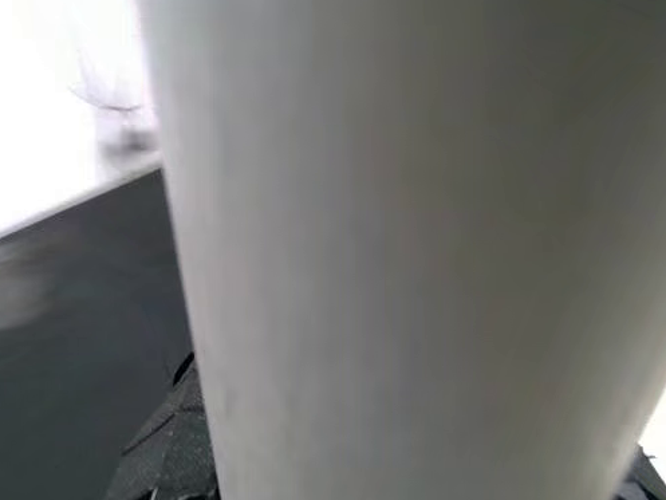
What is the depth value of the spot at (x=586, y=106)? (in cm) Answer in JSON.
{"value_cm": 3.9}

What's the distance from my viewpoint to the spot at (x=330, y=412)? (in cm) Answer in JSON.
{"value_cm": 5.2}

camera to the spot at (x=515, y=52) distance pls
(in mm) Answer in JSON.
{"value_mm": 38}

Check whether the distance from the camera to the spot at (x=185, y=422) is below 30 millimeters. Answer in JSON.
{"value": false}

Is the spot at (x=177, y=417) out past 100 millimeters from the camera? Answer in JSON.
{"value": false}

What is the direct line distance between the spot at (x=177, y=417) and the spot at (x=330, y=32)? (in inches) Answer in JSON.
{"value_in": 2.1}

